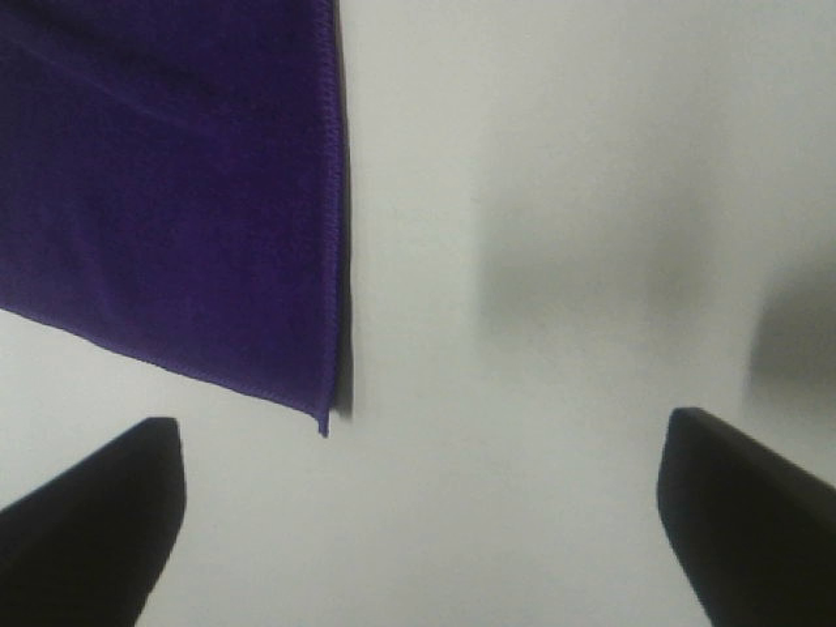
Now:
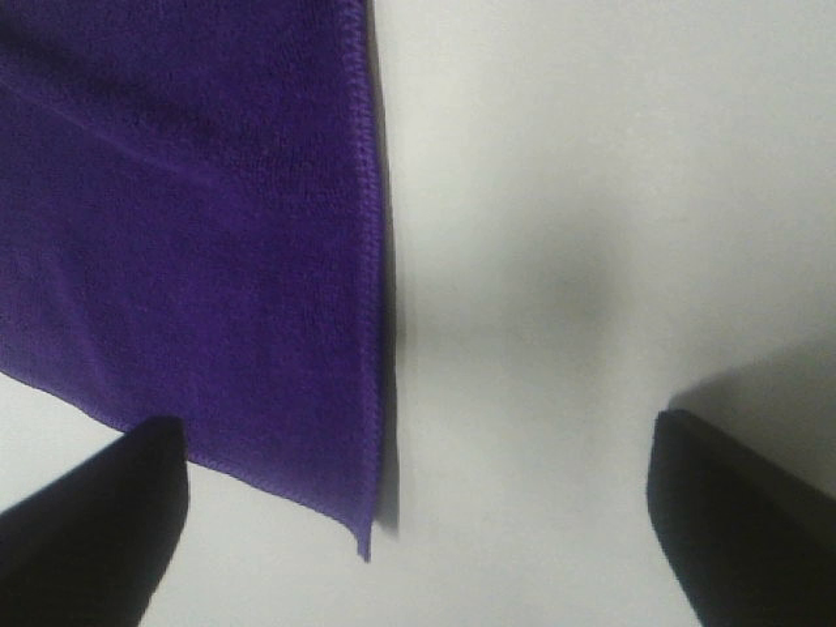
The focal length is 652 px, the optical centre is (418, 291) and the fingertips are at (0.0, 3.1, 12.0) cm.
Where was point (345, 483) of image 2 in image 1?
[310, 378]
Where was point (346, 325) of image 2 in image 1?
[313, 244]
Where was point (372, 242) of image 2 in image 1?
[334, 175]
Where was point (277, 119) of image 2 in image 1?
[263, 80]
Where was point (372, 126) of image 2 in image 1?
[335, 83]
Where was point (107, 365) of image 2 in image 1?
[114, 298]
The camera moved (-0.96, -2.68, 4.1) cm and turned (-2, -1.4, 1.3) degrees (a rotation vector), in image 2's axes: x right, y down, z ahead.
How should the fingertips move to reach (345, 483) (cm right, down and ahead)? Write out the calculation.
Match in image 1: (310, 378)
Lens distortion: small
With the camera's turn undone = (310, 378) rotated by (2, 1.4, -1.3) degrees = (328, 357)
Disparity in y = 357 - 483 = -126 px
Pixels from centre = 357 - 291 = 66 px
Depth = (focal length * move down - pixels from centre * move ahead) / disparity = (652 * (-2.68) - 66 * 4.1) / (-126) = (-1747.36 - 270.6) / (-126) = -2017.96 / (-126) = 16.0 cm
Right of the camera = (x - centre x) * depth / focal length = (345 - 418) * 16.0 / 652 = -1.8 cm
Down from the camera = (y - centre y) * depth / focal length = (483 - 291) * 16.0 / 652 = 4.7 cm
From the fingertips = (right, down, depth) - fingertips = (-1.8, 4.7, 16.0) - (0.0, 3.1, 12.0) = (-1.8, 1.6, 4.0) cm
If I closed now, would that point be between the fingertips? no
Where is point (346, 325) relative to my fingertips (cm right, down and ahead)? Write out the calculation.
Match in image 1: (313, 244)
Lens distortion: small
With the camera's turn undone = (313, 244) rotated by (2, 1.4, -1.3) degrees = (328, 223)
Disparity in y = 223 - 325 = -102 px
Pixels from centre = 223 - 291 = -68 px
Depth = (focal length * move down - pixels from centre * move ahead) / disparity = (652 * (-2.68) - (-68) * 4.1) / (-102) = (-1747.36 - (-278.8)) / (-102) = -1468.56 / (-102) = 14.4 cm
Right of the camera = (x - centre x) * depth / focal length = (346 - 418) * 14.4 / 652 = -1.6 cm
Down from the camera = (y - centre y) * depth / focal length = (325 - 291) * 14.4 / 652 = 0.8 cm
From the fingertips = (right, down, depth) - fingertips = (-1.6, 0.8, 14.4) - (0.0, 3.1, 12.0) = (-1.6, -2.3, 2.4) cm
If I closed now, would that point be between the fingertips? no
